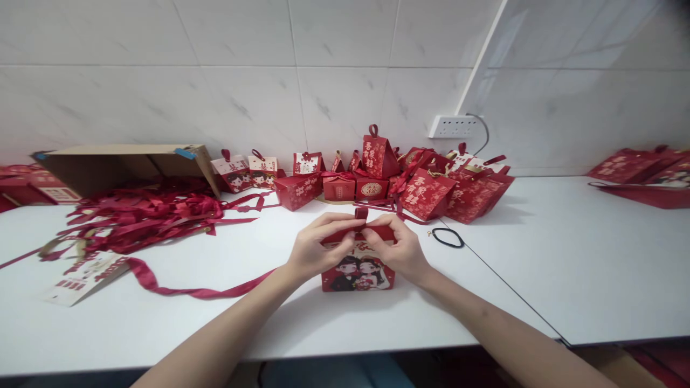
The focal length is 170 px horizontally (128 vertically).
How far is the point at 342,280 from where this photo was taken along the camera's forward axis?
257 mm

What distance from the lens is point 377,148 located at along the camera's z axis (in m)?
0.464

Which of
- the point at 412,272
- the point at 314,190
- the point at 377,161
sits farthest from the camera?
the point at 314,190

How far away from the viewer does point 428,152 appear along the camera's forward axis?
1.430ft

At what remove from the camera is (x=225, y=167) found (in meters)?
0.537

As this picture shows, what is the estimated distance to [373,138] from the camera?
0.462 m

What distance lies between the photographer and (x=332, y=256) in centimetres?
20.0

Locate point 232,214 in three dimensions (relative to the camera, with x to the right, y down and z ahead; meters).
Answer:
(-0.292, 0.069, 0.461)

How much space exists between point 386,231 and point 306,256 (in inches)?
4.29

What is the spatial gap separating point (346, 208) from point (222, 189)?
0.434 metres

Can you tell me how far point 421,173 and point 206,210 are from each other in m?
0.572

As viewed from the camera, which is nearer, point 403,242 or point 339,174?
point 403,242

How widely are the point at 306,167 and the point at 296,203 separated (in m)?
0.184

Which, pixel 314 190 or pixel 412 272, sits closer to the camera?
pixel 412 272

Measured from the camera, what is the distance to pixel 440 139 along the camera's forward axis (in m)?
0.590

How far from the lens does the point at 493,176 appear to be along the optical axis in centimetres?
41.9

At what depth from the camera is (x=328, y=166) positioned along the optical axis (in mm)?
622

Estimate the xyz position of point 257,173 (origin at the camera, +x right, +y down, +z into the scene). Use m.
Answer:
(-0.284, -0.097, 0.584)

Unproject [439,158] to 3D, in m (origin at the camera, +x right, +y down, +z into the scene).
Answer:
(0.260, -0.123, 0.439)

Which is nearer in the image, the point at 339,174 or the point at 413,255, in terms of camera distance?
the point at 413,255

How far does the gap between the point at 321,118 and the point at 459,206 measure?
51.3 cm

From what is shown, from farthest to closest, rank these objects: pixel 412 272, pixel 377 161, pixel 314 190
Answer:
pixel 314 190 → pixel 377 161 → pixel 412 272

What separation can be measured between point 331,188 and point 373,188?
0.122 m
